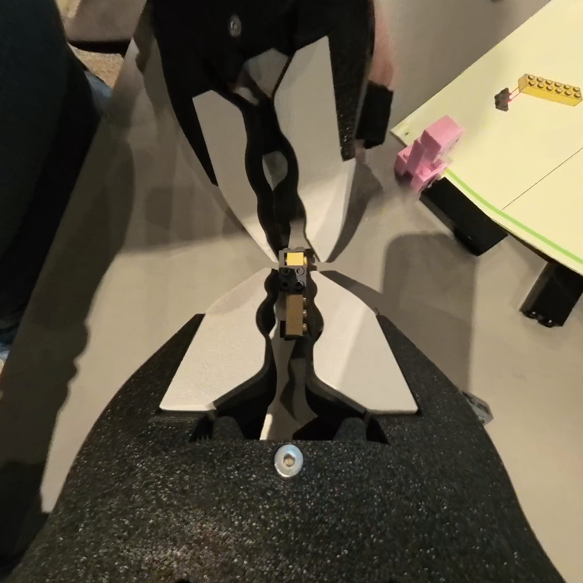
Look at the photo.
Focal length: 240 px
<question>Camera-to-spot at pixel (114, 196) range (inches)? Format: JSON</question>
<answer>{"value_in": 7.7}</answer>
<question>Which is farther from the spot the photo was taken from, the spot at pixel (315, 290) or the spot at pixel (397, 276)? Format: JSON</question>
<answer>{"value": "spot at pixel (397, 276)"}</answer>
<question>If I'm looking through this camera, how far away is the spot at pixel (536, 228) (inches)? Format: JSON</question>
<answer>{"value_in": 5.2}</answer>
